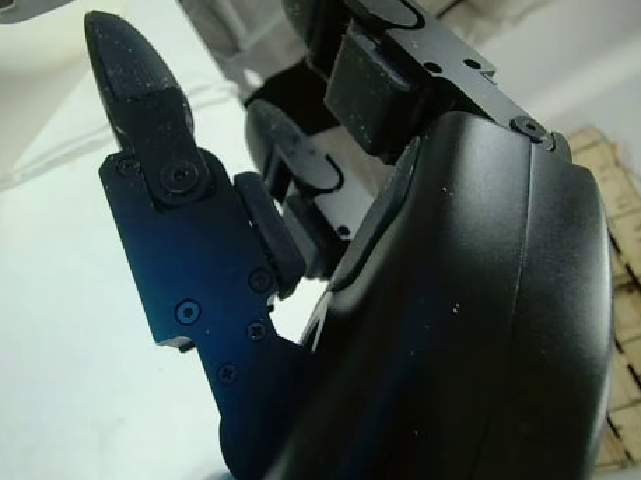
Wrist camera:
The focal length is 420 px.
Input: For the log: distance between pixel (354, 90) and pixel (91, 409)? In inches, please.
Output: Estimated: 10.7 in.
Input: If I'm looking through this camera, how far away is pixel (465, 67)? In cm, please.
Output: 9.3 cm, roughly.
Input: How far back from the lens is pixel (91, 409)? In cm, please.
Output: The camera is 27.2 cm from pixel (91, 409).
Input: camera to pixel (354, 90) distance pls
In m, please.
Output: That's 0.100 m.
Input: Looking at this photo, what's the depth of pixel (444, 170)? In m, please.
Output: Approximately 0.066 m.
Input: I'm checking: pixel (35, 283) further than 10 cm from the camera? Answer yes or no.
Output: Yes
